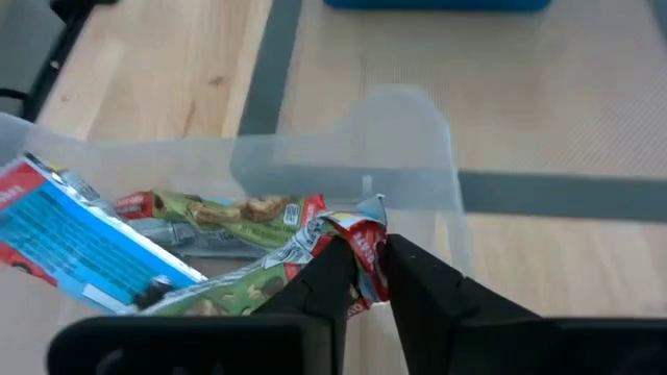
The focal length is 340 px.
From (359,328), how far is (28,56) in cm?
32.3

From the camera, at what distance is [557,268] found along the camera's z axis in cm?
16.4

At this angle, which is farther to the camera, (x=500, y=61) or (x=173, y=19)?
(x=173, y=19)

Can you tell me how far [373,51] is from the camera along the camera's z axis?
0.773 ft

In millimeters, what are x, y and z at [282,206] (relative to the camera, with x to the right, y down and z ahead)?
(-26, 8, 167)

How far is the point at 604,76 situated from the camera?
20.9 cm

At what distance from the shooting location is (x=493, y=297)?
0.216 feet

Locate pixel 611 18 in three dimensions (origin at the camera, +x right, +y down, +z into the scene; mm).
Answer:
(189, -117, 230)

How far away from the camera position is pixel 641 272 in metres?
0.16

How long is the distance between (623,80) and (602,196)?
0.09m

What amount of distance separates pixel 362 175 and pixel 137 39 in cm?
21.5

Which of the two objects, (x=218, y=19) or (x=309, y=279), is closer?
(x=309, y=279)

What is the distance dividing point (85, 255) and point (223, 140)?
100mm

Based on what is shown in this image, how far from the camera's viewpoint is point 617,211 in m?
0.17

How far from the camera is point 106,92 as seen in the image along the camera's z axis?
0.24 metres

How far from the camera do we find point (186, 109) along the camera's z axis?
0.746 feet

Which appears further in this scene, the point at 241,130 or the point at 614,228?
the point at 241,130
